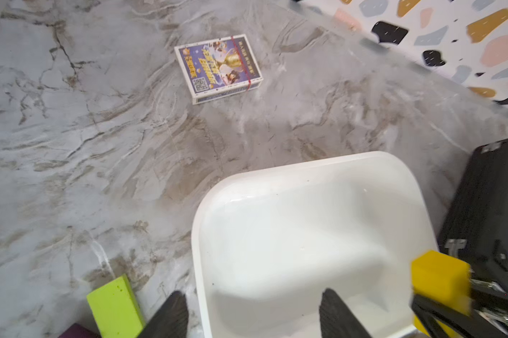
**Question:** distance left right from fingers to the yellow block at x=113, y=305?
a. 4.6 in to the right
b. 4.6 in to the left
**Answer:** b

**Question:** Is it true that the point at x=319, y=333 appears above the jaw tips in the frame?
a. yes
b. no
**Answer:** b

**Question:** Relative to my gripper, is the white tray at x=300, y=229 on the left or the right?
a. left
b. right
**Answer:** b

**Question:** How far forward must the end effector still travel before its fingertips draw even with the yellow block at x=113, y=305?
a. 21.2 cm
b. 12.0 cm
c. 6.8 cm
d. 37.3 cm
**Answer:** c

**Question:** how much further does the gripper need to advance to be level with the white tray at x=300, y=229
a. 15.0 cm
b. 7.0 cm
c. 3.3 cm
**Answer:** a

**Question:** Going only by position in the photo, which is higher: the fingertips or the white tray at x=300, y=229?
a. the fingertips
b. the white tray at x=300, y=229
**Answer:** b

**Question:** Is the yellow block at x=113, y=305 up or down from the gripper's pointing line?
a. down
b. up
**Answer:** a

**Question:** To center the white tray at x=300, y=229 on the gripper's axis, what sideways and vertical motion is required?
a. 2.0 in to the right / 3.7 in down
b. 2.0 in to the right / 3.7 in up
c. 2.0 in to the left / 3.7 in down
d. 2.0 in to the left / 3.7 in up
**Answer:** a

